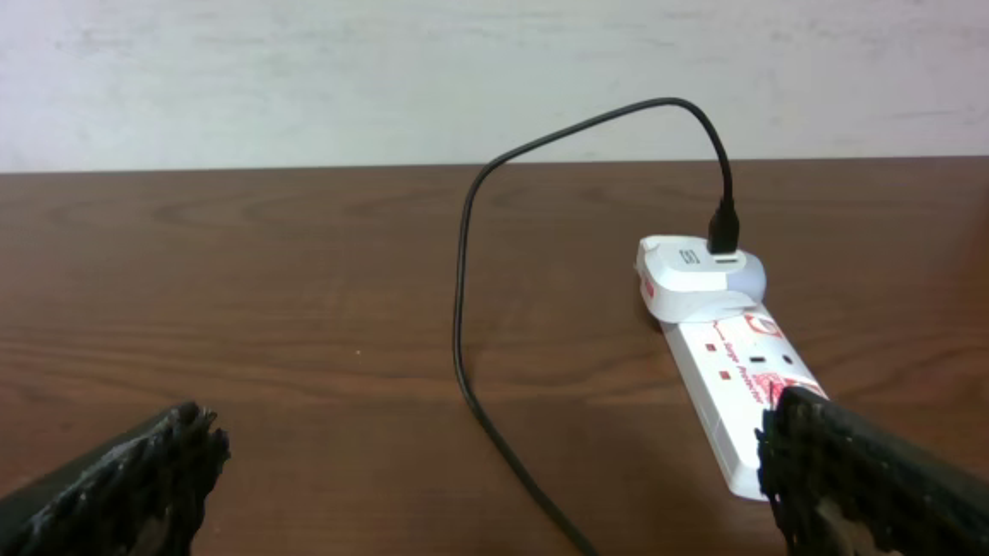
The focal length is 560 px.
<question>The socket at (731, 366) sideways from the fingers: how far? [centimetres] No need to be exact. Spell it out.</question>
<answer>Right by fourteen centimetres</answer>
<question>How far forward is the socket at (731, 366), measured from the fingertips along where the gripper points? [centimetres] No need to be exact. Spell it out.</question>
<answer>Seventeen centimetres</answer>
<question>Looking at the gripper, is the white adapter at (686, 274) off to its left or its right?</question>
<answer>Right</answer>
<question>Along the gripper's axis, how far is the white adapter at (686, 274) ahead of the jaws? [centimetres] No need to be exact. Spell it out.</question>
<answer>Twenty-two centimetres</answer>
